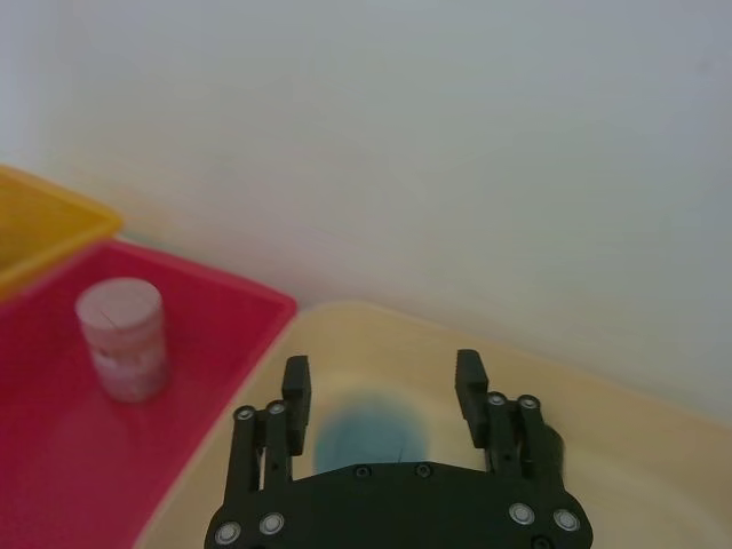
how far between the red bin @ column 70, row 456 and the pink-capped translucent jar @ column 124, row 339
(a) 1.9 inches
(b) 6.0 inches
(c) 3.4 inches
c

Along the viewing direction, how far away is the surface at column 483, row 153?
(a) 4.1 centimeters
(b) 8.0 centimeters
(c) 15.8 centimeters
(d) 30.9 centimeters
d

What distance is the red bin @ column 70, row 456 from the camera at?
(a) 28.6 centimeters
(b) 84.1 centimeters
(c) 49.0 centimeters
a

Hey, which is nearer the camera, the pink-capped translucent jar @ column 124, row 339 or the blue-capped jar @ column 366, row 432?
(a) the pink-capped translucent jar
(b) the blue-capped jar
a

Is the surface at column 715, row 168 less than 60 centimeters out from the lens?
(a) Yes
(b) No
a

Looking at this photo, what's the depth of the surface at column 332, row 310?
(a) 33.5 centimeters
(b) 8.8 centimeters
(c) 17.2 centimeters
a

